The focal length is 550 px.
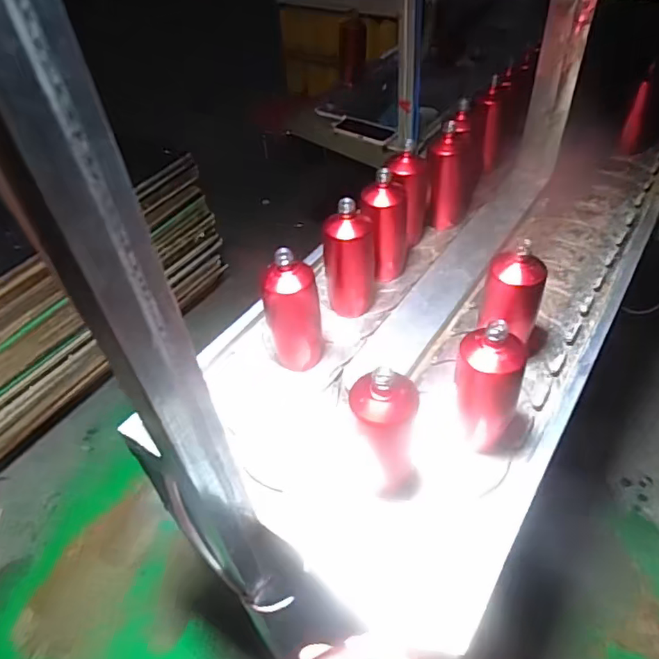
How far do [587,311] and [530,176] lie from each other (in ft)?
1.416

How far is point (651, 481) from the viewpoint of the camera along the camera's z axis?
4.788ft

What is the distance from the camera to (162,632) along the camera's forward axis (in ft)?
4.175

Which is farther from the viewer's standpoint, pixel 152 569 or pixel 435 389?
pixel 152 569

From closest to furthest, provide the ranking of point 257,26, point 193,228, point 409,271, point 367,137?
point 409,271, point 367,137, point 193,228, point 257,26

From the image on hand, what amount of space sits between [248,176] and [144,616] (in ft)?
5.456

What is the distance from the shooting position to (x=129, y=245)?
1.221 feet

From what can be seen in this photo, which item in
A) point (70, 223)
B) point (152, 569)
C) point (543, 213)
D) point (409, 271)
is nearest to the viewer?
point (70, 223)

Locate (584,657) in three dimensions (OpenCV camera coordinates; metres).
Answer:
(0.548, 0.704, 1.178)

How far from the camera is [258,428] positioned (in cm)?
82.0

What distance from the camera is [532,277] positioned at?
2.523 ft

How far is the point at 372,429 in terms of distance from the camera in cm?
63.2

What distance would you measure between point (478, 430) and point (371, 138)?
1.003m

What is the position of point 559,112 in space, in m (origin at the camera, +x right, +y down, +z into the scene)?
(0.475, -0.448, 1.136)

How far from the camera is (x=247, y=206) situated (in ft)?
7.664

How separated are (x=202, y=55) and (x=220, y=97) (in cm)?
15.4

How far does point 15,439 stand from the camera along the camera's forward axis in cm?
153.9

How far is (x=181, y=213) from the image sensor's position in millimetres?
1778

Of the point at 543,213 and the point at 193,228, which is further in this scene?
the point at 193,228

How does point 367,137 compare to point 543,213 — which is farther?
point 367,137

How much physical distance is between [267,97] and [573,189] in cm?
150.3

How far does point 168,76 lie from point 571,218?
1462 millimetres

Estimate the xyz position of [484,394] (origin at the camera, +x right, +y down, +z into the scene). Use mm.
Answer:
(196, 82, 696)
